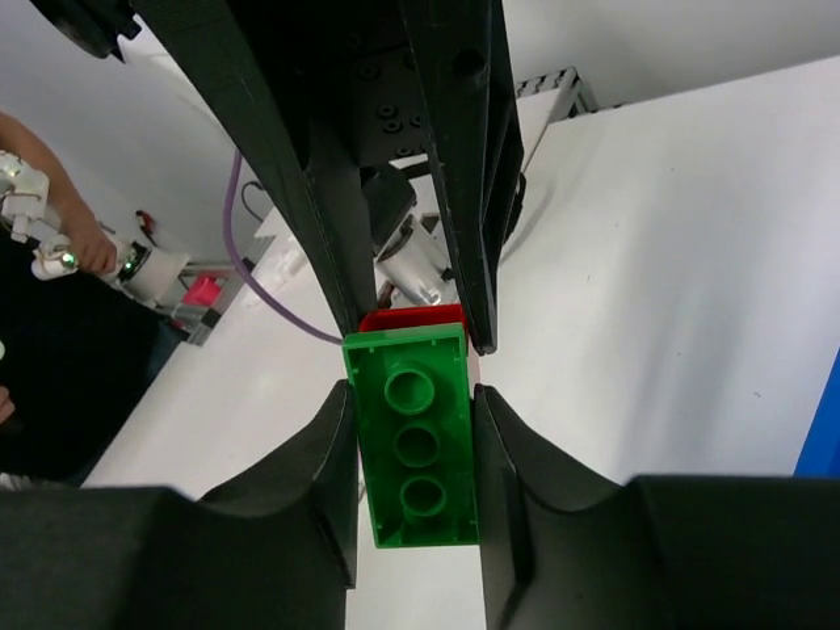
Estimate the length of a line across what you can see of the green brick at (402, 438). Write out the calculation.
Real size ≈ 2.2 cm
Opposite edges: (360, 442), (470, 432)
Size in pixels = √((470 - 360)² + (442 - 432)²) = 110 px
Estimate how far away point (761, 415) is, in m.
0.31
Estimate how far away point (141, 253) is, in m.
1.08
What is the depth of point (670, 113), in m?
0.51
